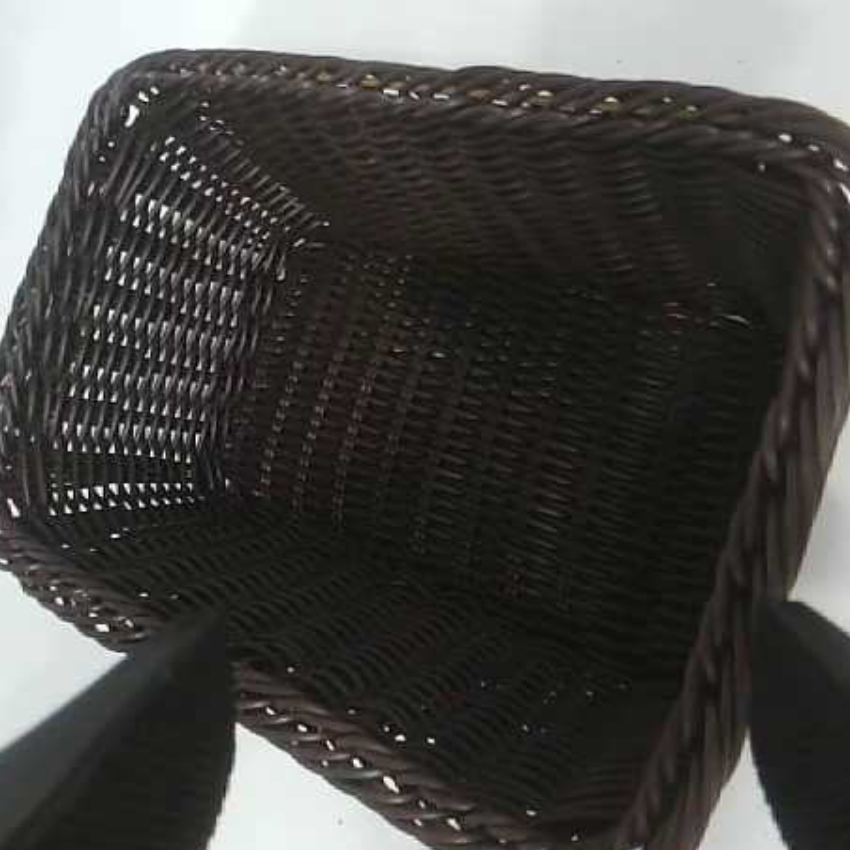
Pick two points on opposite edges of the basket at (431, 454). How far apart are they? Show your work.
Physical size ≈ 19.5 cm
Opposite edges: (301, 764), (521, 73)
Apparent size = sqrt((521 - 301)^2 + (764 - 73)^2) = 725 px
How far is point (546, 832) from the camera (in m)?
0.214
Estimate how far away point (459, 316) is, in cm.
38.8
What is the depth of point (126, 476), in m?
0.391
